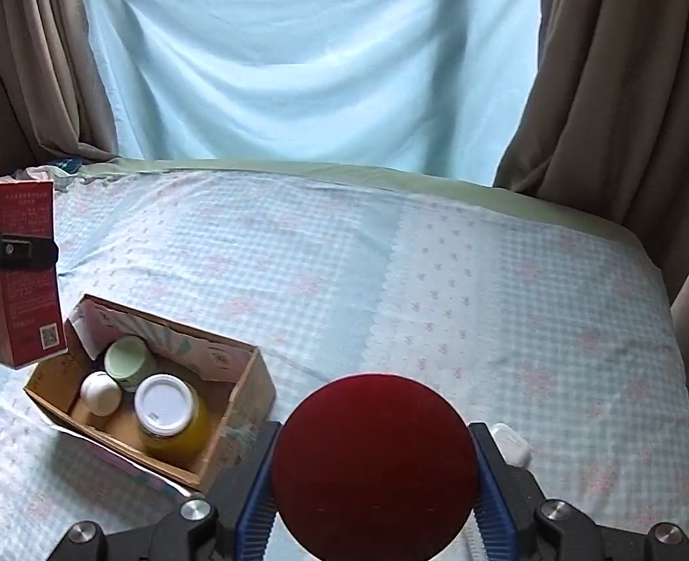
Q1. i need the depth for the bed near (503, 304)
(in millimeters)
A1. 559mm

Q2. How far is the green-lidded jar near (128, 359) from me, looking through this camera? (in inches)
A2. 19.1in

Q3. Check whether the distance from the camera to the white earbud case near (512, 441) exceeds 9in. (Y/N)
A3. Y

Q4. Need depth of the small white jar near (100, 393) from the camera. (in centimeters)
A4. 44.3cm

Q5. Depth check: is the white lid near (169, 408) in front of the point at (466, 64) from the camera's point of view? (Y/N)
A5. Y

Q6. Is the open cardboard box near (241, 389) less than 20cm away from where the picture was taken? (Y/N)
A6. N

